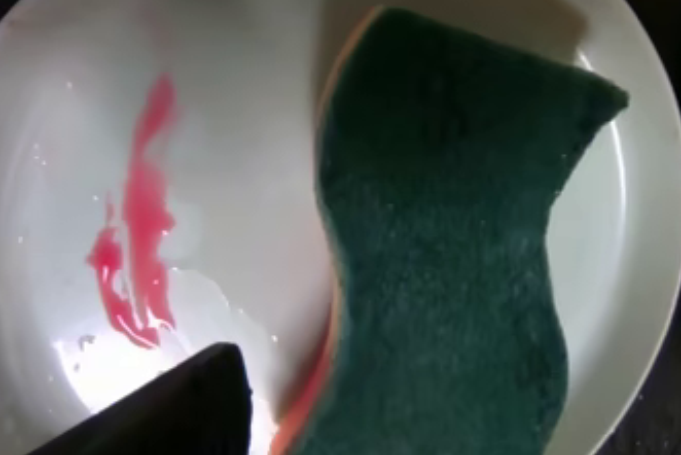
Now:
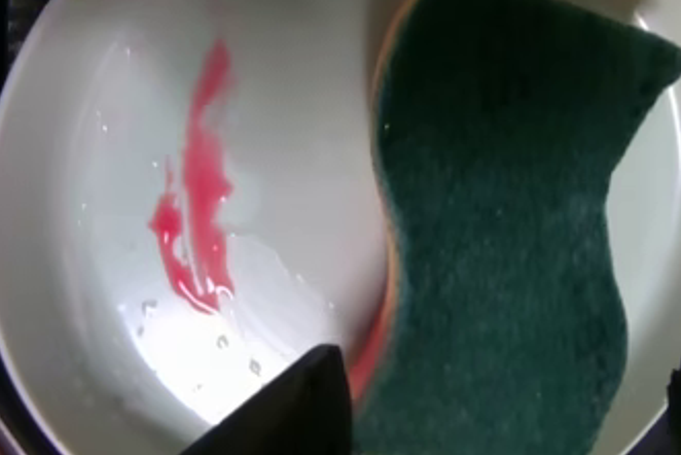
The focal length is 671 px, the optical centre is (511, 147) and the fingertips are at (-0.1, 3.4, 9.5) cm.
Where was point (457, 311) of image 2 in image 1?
[398, 344]
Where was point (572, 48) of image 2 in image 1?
[511, 87]
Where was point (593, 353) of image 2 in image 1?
[534, 382]
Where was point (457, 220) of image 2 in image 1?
[398, 255]
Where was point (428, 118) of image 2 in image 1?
[369, 155]
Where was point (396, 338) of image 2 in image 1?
[336, 371]
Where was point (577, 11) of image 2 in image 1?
[514, 52]
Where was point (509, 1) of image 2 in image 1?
[447, 42]
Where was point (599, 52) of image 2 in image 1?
[537, 91]
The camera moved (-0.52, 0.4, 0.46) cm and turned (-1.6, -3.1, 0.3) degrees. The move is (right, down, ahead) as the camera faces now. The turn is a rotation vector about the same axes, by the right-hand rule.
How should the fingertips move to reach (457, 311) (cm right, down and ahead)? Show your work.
Match in image 1: (398, 344)
Lens distortion: small
Corrected for the turn = (398, 344) rotated by (1.6, 3.1, -0.3) degrees = (437, 323)
Parallax in x = 437 - 457 = -20 px
Pixels from centre = 437 - 511 = -74 px
Depth = (focal length * move right - pixels from centre * move ahead) / parallax = (671 * (-0.52) - (-74) * 0.46) / (-20) = (-348.92 - (-34.04)) / (-20) = -314.88 / (-20) = 15.7 cm
Right of the camera = (x - centre x) * depth / focal length = (457 - 511) * 15.7 / 671 = -1.3 cm
Down from the camera = (y - centre y) * depth / focal length = (311 - 147) * 15.7 / 671 = 3.8 cm
Offset = (right, down, depth) - fingertips = (-1.3, 3.8, 15.7) - (-0.1, 3.4, 9.5) = (-1.2, 0.4, 6.2) cm
Would the fingertips close on that exact spot? no
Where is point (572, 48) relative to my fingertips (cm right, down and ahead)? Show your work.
Match in image 1: (511, 87)
Lens distortion: small
Corrected for the turn = (511, 87) rotated by (1.6, 3.1, -0.3) degrees = (547, 68)
Parallax in x = 547 - 572 = -25 px
Pixels from centre = 547 - 511 = 36 px
Depth = (focal length * move right - pixels from centre * move ahead) / parallax = (671 * (-0.52) - 36 * 0.46) / (-25) = (-348.92 - 16.56) / (-25) = -365.48 / (-25) = 14.6 cm
Right of the camera = (x - centre x) * depth / focal length = (572 - 511) * 14.6 / 671 = 1.3 cm
Down from the camera = (y - centre y) * depth / focal length = (48 - 147) * 14.6 / 671 = -2.2 cm
Offset = (right, down, depth) - fingertips = (1.3, -2.2, 14.6) - (-0.1, 3.4, 9.5) = (1.4, -5.6, 5.1) cm
Would the fingertips close on that exact spot? no
